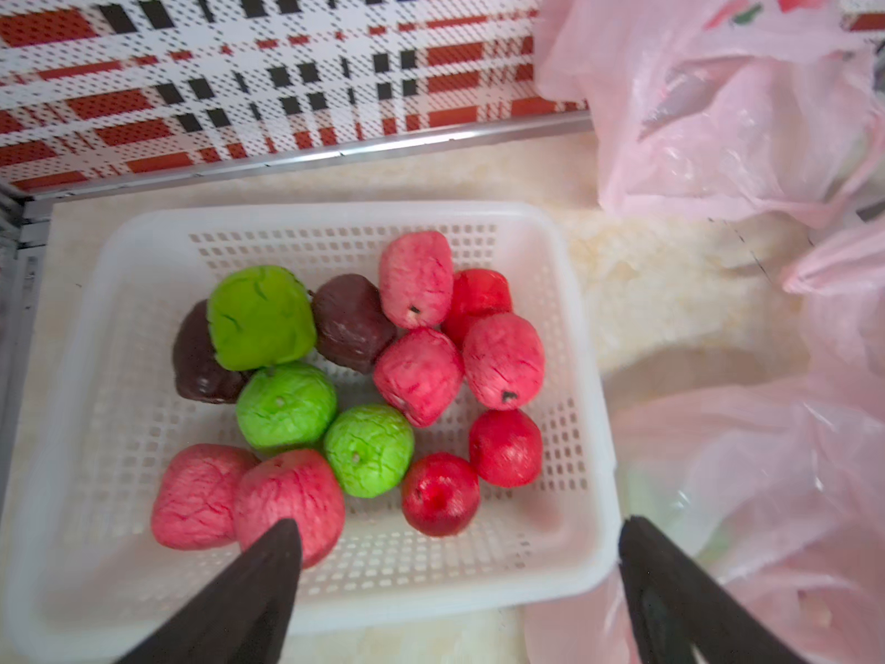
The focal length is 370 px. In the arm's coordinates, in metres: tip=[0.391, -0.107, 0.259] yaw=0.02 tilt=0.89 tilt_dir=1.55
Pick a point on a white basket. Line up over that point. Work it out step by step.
White basket: at (572, 563)
Spot straight below the gripper: (443, 518)
Gap right in the image ≈ 0.078 m
Gap up in the image ≈ -0.023 m
Image right, in the arm's axes = (cos(yaw), sin(yaw)) = (cos(0.02), sin(0.02)) = (1.000, 0.020)
Image up, in the arm's axes = (-sin(yaw), cos(yaw)) = (-0.020, 1.000)
Move = gap right × image right + gap up × image up = 0.078 × (1.000, 0.020) + (-0.023) × (-0.020, 1.000) = (0.078, -0.021) m
Target = tip + move = (0.391, -0.107) + (0.078, -0.021) = (0.469, -0.128) m
Length of the move = √(0.078² + (-0.021)²) = 0.081 m
Lined up already (within 0.02 m)? 0.081 ≥ 0.02, so no
